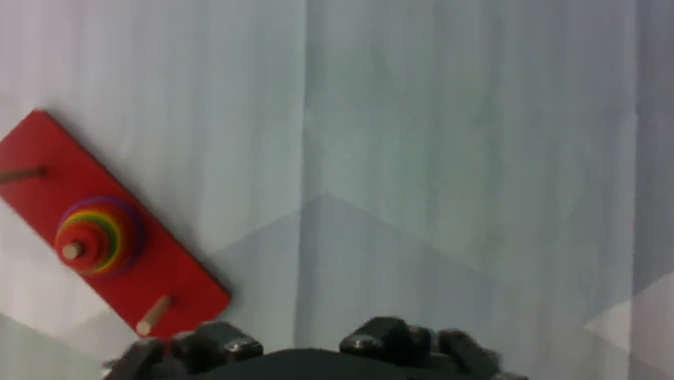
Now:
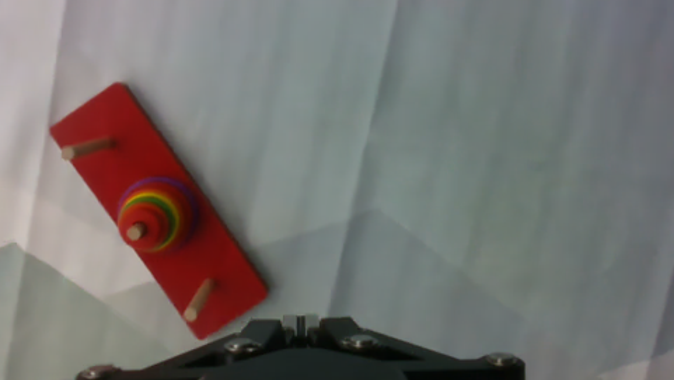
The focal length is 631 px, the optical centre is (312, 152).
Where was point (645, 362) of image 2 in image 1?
[627, 302]
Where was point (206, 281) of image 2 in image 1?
[162, 298]
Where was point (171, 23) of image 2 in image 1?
[85, 39]
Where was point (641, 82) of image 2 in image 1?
[563, 20]
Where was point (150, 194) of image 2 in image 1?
[86, 213]
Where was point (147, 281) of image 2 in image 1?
[102, 309]
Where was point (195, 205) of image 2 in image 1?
[138, 220]
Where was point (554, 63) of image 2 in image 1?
[475, 16]
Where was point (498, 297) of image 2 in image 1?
[465, 262]
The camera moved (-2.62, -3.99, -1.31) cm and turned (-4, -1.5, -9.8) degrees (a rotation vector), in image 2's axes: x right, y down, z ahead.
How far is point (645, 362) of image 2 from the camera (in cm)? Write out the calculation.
In image 1: (627, 302)
Lens distortion: small
Corrected for the turn = (627, 302) rotated by (4, 1.5, 9.8) degrees = (616, 310)
Disparity in y = 310 − 362 = -52 px
Pixels from centre = 310 − 152 = 158 px
Depth = (focal length × move down − pixels from centre × move ahead) / disparity = (631 × (-3.99) − 158 × (-1.31)) / (-52) = (-2517.69 − (-206.98)) / (-52) = -2310.71 / (-52) = 44.4 cm
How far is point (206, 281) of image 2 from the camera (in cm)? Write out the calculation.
In image 1: (162, 298)
Lens distortion: small
Corrected for the turn = (162, 298) rotated by (4, 1.5, 9.8) degrees = (163, 226)
Disparity in y = 226 − 281 = -55 px
Pixels from centre = 226 − 152 = 74 px
Depth = (focal length × move down − pixels from centre × move ahead) / disparity = (631 × (-3.99) − 74 × (-1.31)) / (-55) = (-2517.69 − (-96.94)) / (-55) = -2420.75 / (-55) = 44.0 cm
